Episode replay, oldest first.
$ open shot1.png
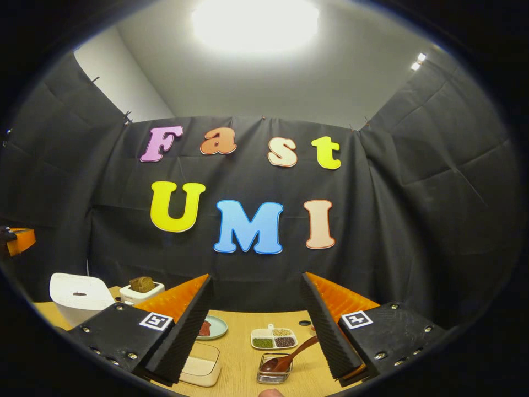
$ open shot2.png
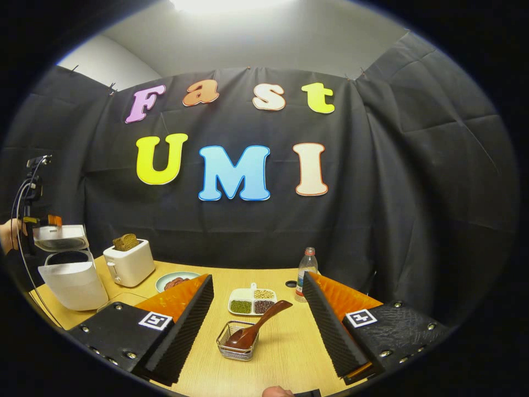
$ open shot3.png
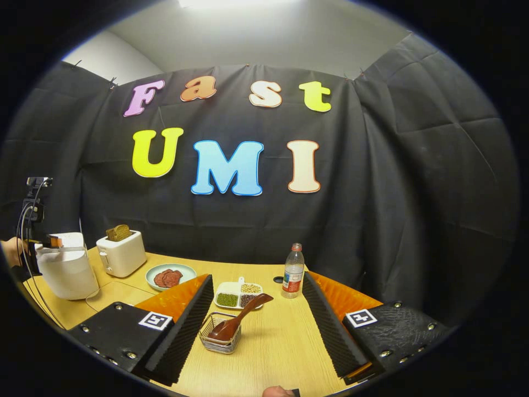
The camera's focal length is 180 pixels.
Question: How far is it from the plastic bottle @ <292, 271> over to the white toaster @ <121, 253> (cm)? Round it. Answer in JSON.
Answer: {"result_cm": 62}

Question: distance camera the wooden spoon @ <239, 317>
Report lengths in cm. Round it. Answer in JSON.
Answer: {"result_cm": 28}

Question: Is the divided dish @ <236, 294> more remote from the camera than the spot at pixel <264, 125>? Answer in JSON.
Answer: {"result": false}

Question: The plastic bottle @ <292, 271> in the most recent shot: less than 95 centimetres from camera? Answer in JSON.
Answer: {"result": true}

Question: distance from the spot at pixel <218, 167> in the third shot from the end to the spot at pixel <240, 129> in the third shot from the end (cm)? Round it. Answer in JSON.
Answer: {"result_cm": 39}

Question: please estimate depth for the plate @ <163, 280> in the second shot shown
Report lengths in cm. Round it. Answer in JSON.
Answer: {"result_cm": 54}

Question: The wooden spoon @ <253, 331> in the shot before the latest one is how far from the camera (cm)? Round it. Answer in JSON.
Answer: {"result_cm": 25}

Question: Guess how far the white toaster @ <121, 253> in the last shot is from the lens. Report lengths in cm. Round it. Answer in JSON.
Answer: {"result_cm": 46}

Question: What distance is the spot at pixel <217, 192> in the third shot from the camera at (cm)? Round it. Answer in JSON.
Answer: {"result_cm": 88}

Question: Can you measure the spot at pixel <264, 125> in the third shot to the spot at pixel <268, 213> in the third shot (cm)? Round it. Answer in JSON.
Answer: {"result_cm": 55}

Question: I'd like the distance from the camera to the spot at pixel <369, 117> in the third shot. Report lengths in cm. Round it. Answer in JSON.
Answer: {"result_cm": 80}

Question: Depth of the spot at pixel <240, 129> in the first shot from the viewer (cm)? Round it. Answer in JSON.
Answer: {"result_cm": 118}

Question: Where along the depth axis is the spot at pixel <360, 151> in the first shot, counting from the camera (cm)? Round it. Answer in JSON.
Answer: {"result_cm": 113}

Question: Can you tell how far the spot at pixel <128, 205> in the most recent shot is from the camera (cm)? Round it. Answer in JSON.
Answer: {"result_cm": 82}

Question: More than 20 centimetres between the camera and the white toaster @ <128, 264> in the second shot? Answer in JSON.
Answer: {"result": true}

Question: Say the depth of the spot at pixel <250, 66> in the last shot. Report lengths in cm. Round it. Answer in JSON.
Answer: {"result_cm": 92}

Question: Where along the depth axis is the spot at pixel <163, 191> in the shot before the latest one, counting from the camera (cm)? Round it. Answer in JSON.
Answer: {"result_cm": 85}

